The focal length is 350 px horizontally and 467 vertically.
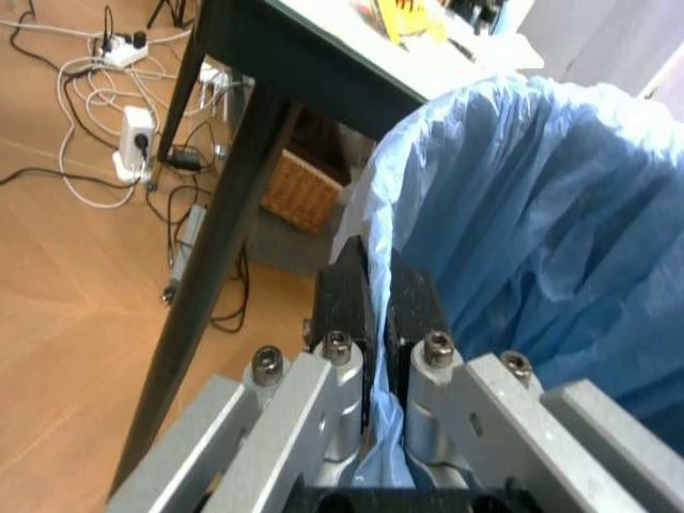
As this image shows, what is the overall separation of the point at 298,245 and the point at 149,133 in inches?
20.49

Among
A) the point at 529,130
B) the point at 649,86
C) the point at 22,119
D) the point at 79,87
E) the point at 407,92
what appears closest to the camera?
the point at 529,130

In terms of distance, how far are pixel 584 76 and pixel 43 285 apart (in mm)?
2202

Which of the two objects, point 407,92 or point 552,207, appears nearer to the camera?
point 552,207

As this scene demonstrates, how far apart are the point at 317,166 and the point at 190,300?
0.736 metres

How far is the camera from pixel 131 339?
0.831 metres

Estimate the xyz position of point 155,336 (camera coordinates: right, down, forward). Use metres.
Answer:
(-0.467, 0.149, 0.864)

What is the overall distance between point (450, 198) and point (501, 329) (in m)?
0.083

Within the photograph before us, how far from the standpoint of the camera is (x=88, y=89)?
1.190 meters

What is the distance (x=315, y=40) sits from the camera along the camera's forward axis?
0.225 meters

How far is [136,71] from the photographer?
137.8 centimetres

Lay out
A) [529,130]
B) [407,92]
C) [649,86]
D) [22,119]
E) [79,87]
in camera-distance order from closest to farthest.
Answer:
[529,130], [407,92], [22,119], [79,87], [649,86]

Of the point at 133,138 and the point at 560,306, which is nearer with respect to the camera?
the point at 560,306

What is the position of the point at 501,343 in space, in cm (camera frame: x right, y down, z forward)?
(10.2, 4.1, 21.7)

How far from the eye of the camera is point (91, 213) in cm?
94.9

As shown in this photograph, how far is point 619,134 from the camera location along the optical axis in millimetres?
160

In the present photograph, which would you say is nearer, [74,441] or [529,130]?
[529,130]

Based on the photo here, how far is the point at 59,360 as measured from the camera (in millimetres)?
731

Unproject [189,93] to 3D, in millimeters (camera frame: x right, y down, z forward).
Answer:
(-410, -333, 932)

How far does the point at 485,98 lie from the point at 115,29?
181.0 centimetres

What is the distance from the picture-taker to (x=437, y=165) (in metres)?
0.156

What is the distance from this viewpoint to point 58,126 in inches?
41.05

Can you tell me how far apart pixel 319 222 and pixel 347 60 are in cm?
97.7
